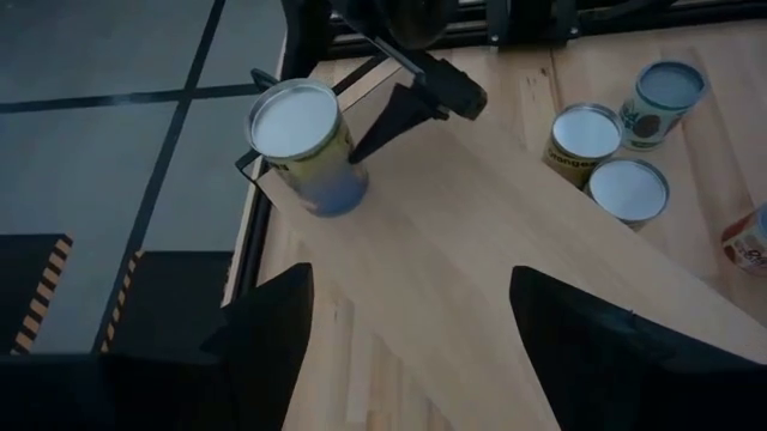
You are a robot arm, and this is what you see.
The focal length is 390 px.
### Picture this frame reflected across its vertical center line. On which side of the white-topped can at (627, 187), right or left, does the tall can at (296, 131) land?
(A) left
(B) right
(B) right

### If you ran np.flipud on the photo, which side would the white-topped can at (627, 187) appear on, left or right?
(A) right
(B) left
(A) right

